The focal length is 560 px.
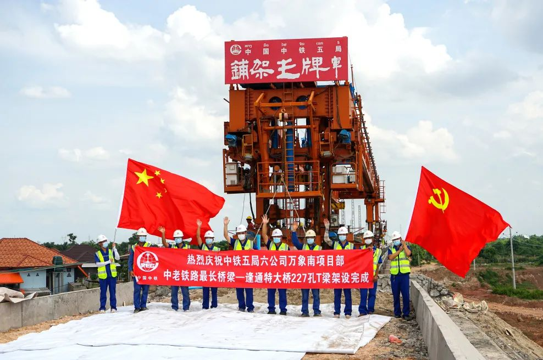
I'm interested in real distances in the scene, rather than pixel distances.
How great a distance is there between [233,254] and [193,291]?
20.6 feet

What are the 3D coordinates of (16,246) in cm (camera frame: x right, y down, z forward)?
(-1742, 457, 3847)

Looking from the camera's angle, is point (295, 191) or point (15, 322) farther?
point (295, 191)

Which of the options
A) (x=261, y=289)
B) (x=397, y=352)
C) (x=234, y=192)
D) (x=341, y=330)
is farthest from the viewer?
(x=234, y=192)

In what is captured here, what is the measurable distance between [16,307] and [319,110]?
1215 cm

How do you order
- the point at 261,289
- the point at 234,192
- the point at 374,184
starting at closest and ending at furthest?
the point at 261,289 → the point at 234,192 → the point at 374,184

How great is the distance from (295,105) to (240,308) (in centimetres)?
857

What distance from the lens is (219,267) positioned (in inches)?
500

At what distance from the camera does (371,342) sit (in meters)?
9.52

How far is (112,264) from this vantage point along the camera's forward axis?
13.4 metres

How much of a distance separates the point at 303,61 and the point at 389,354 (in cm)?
1358

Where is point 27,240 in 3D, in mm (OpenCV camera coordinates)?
(-17142, 4223, 39469)

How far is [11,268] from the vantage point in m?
34.6

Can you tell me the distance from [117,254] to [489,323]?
9021mm

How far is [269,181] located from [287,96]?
3.36m

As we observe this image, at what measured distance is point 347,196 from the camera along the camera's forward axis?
36.9 m

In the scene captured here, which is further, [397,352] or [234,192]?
[234,192]

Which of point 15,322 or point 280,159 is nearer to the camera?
point 15,322

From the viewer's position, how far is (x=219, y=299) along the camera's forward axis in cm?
1594

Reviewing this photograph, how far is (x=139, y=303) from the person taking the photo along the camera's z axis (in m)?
13.1

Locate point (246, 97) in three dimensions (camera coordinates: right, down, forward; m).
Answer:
(-0.91, -3.03, 20.58)

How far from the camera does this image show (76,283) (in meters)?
35.7

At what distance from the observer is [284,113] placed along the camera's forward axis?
63.8ft
